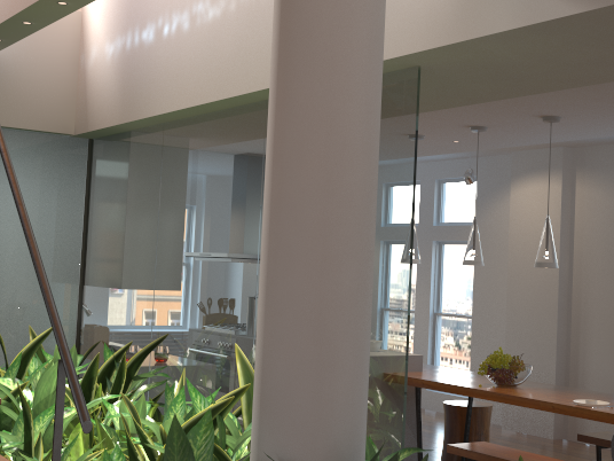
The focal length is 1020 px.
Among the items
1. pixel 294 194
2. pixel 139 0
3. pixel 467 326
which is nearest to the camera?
pixel 294 194

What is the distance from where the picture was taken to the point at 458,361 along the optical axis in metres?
10.7

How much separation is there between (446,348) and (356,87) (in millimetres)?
8360

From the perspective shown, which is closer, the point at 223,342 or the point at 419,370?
the point at 223,342

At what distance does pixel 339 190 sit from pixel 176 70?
2.91 metres

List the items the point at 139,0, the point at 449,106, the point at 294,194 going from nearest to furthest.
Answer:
the point at 294,194, the point at 449,106, the point at 139,0

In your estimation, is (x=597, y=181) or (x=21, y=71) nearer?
(x=21, y=71)

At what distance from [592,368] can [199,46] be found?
534cm

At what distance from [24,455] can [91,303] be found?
3279 millimetres

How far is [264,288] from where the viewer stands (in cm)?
287

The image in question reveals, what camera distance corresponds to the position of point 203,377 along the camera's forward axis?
17.5ft

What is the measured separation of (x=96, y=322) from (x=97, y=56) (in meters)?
1.69

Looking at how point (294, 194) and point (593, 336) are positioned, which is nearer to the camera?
point (294, 194)

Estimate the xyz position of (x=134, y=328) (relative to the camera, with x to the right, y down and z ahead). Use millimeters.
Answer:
(-1013, 578, 6128)

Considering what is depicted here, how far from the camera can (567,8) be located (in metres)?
3.05

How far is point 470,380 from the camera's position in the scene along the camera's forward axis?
24.2ft

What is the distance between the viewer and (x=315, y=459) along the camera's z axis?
2762 millimetres

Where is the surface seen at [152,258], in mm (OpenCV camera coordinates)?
(-884, 161, 5968)

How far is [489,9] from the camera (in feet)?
11.0

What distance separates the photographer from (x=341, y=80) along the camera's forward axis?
2.81 metres

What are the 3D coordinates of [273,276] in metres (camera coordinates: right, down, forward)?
(-0.09, 0.13, 2.83)

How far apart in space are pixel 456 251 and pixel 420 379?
12.3ft

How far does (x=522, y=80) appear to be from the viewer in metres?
4.10
